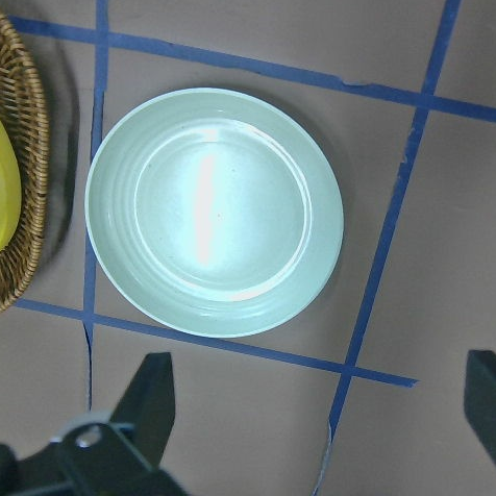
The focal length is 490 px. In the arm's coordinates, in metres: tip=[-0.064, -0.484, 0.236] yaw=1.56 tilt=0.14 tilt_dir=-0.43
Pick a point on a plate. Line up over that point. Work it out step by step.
Plate: at (214, 204)
Where the gripper would land: (320, 199)
Offset right in the picture: about -0.084 m
Offset up in the picture: about -0.007 m
Picture right, in the arm's axes = (cos(yaw), sin(yaw)) = (cos(1.56), sin(1.56)) = (0.011, 1.000)
Picture up, in the arm's axes = (-sin(yaw), cos(yaw)) = (-1.000, 0.011)
Move = offset right * picture right + offset up * picture up = -0.084 * (0.011, 1.000) + (-0.007) * (-1.000, 0.011) = (0.006, -0.084) m
Target = tip + move = (-0.064, -0.484) + (0.006, -0.084) = (-0.058, -0.568) m
Distance to move = sqrt(0.006^2 + (-0.084)^2) = 0.084 m
Lined up before moving (within 0.02 m)? 0.084 >= 0.02, so no
